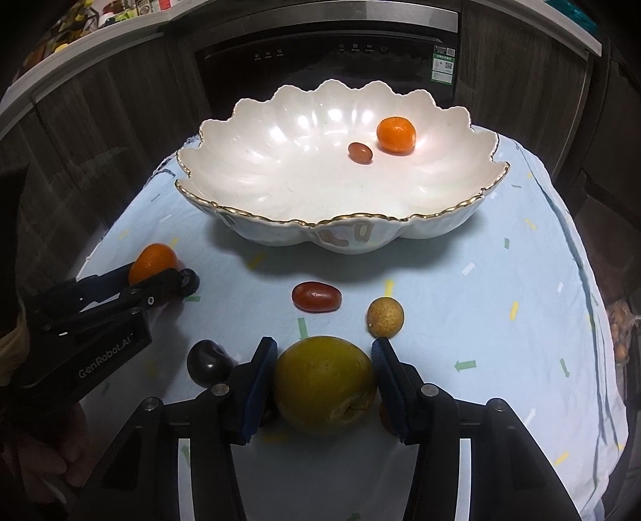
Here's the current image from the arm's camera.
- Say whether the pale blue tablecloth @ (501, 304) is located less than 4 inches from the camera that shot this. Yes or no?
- no
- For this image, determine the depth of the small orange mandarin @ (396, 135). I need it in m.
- 0.217 metres from the camera.
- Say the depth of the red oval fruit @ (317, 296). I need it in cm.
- About 14.6 centimetres from the camera.
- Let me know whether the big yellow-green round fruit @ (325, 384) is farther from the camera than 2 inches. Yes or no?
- yes
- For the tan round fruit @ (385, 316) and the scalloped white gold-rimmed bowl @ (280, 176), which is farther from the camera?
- The scalloped white gold-rimmed bowl is further away.
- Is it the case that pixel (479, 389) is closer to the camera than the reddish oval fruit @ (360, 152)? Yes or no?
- yes
